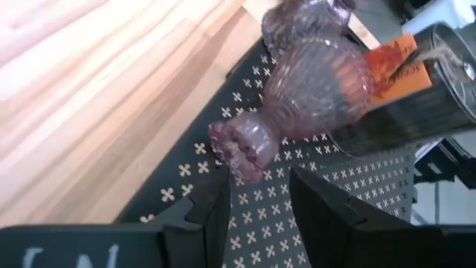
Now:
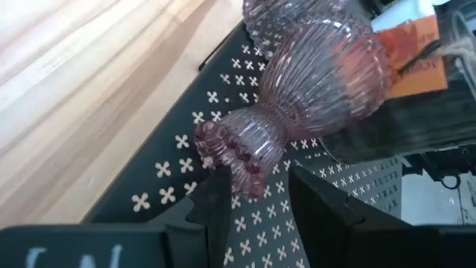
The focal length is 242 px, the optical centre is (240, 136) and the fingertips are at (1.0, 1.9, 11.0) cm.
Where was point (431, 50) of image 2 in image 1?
[413, 57]
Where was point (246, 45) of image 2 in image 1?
[264, 56]
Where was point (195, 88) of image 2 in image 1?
[224, 91]
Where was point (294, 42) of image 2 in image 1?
[293, 56]
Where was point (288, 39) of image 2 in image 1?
[288, 54]
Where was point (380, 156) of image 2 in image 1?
[383, 148]
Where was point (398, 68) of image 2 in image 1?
[390, 74]
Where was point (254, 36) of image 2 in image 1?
[271, 48]
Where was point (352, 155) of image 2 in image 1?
[357, 146]
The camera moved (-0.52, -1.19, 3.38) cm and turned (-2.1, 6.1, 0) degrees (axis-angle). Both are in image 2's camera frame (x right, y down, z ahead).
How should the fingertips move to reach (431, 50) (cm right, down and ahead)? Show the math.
Same point in image 1: (413, 57)
Lens distortion: small
Without the rotation = (413, 57) rotated by (2.1, -6.1, 0) degrees = (378, 53)
Parallax in x = 378 - 431 = -53 px
Pixels from centre = 378 - 240 = 138 px
Depth = (focal length * move right - pixels from centre * move ahead) / parallax = (242 * (-0.52) - 138 * 3.38) / (-53) = (-125.84 - 466.44) / (-53) = -592.28 / (-53) = 11.2 cm
Right of the camera ≈ 9.0 cm
Down from the camera ≈ -4.0 cm
From the fingertips = (right, down, depth) - fingertips = (9.0, -4.0, 11.2) - (1.0, 1.9, 11.0) = (8.0, -5.9, 0.2) cm
Between the fingers? no
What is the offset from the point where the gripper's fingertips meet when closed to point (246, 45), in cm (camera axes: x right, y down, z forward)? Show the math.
Same point in image 1: (264, 56)
Lens distortion: small
Without the rotation = (264, 56) rotated by (2.1, -6.1, 0) degrees = (238, 46)
Parallax in x = 238 - 246 = -8 px, too small to triangulate
Estimated depth ≈ 16.0 cm
Right of the camera = (x - centre x) * depth / focal length = (246 - 240) * 16.0 / 242 = 0.4 cm
Down from the camera = (y - centre y) * depth / focal length = (45 - 136) * 16.0 / 242 = -6.0 cm
From the fingertips = (right, down, depth) - fingertips = (0.4, -6.0, 16.0) - (1.0, 1.9, 11.0) = (-0.6, -7.9, 5.0) cm
Between the fingers? no
